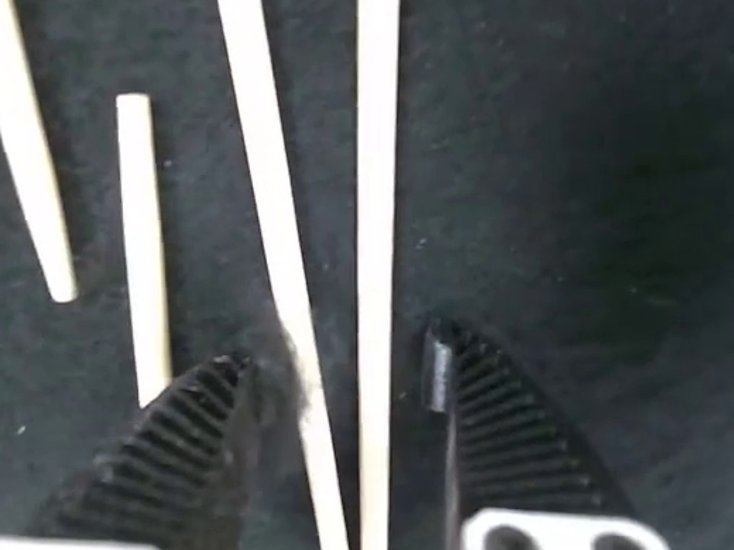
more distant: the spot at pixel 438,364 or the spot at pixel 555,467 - the spot at pixel 438,364
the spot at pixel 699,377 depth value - 5.1 inches
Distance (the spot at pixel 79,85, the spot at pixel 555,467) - 3.5 inches
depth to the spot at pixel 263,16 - 3.7 inches
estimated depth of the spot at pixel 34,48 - 3.7 inches
